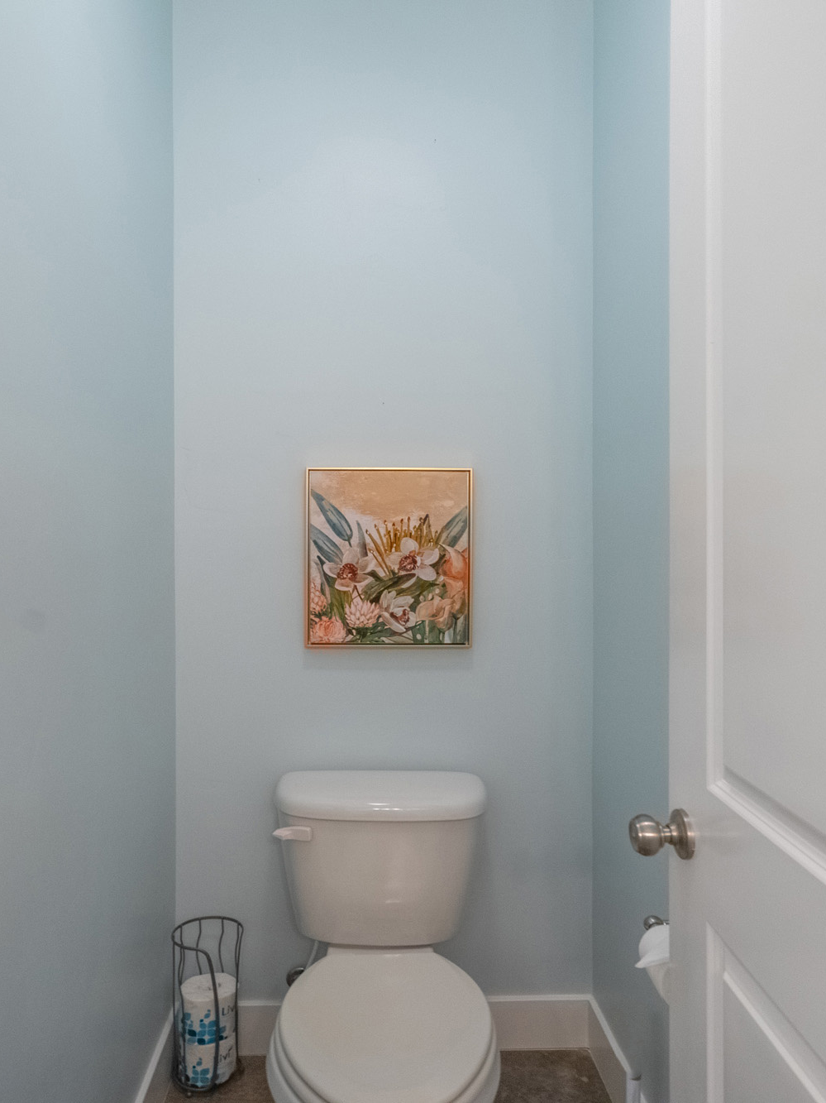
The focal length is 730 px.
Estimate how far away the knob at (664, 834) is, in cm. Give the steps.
Edge pixels: (628, 833), (695, 833)
Real size ~ 9.0 cm
Apparent size = 695 - 628 = 67 px
Distance from the camera = focal length * real size / apparent size = 730 * 9.0 / 67 = 98.1 cm
